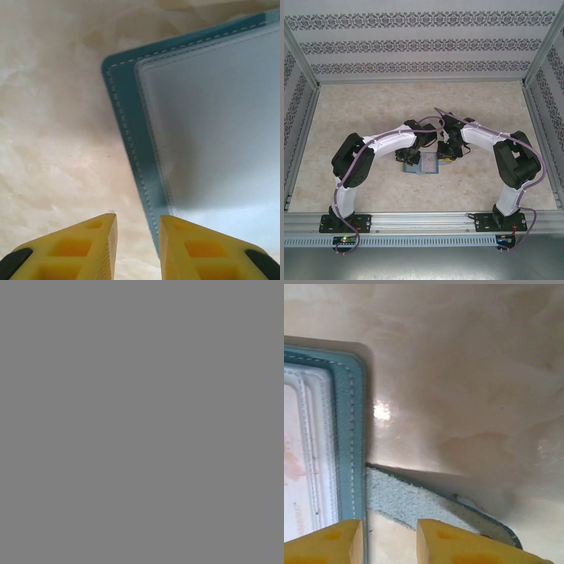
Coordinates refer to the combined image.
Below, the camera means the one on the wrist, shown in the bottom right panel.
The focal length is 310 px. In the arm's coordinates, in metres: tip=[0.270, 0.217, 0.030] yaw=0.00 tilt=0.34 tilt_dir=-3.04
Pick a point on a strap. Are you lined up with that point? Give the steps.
Strap: pixel (408, 500)
Spot straight below the gripper: (408, 490)
Error right in the picture ~ 0.000 m
Error up in the picture ~ -0.004 m
Picture right, in the arm's axes = (cos(yaw), sin(yaw)) = (cos(0.00), sin(0.00)) = (1.000, 0.000)
Picture up, in the arm's axes = (-sin(yaw), cos(yaw)) = (0.000, 1.000)
Move = error right * picture right + error up * picture up = 0.000 * (1.000, 0.000) + (-0.004) * (0.000, 1.000) = (0.000, -0.004) m
New position = tip + move = (0.270, 0.217) + (0.000, -0.004) = (0.270, 0.213) m
Length of the move = sqrt(0.000**2 + (-0.004)**2) = 0.004 m
Lined up (within 0.02 m)? 0.004 < 0.02, so yes
